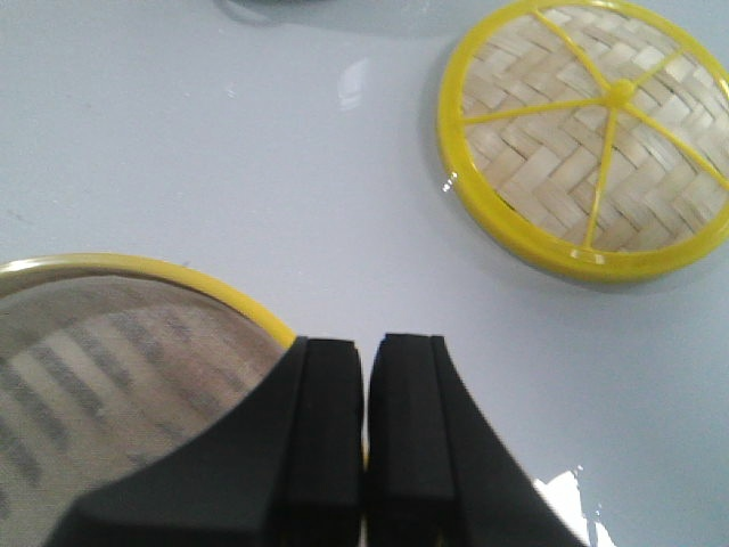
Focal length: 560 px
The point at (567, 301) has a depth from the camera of 360 mm.
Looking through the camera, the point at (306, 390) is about 95 mm away.
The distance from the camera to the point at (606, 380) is 344 mm.
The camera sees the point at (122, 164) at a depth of 368 mm.
